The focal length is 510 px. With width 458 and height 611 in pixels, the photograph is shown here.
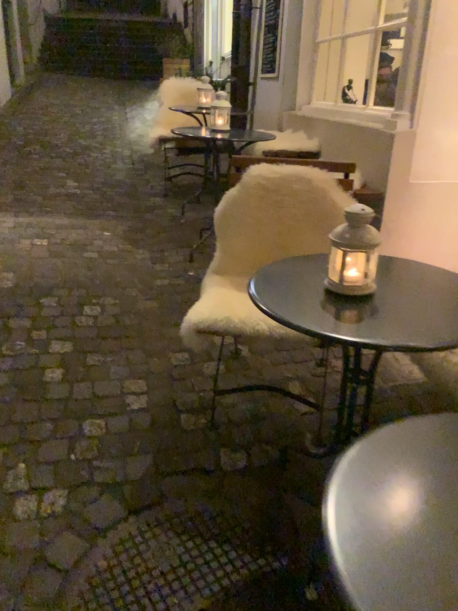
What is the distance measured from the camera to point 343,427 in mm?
1503

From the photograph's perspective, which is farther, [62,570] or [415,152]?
[415,152]

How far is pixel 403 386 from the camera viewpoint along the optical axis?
6.30 ft

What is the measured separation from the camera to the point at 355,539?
627 mm

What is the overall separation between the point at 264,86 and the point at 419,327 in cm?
389

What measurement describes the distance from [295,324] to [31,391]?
4.27 feet

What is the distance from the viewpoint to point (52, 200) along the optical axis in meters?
3.95

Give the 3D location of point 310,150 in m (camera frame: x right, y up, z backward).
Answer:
(0.49, 0.88, -3.01)

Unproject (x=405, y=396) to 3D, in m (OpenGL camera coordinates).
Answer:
(0.69, -0.38, -1.99)

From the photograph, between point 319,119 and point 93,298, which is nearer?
point 93,298

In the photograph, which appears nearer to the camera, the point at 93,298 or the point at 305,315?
the point at 305,315

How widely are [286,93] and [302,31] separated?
472 millimetres

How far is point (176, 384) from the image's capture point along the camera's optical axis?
2094mm

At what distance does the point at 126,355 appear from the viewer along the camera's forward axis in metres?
2.24

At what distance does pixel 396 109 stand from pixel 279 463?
6.08ft

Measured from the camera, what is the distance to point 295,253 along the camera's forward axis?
6.06 feet

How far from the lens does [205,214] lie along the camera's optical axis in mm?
3850

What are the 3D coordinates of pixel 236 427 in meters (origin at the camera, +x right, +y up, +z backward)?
(0.03, -0.47, -1.88)

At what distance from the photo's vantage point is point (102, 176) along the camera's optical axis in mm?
4648

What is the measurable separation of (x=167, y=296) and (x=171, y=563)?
5.00ft

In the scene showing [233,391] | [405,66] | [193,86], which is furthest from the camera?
[193,86]

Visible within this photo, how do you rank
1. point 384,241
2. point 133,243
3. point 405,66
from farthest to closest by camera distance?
point 133,243 → point 384,241 → point 405,66

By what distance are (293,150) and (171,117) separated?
1.78m
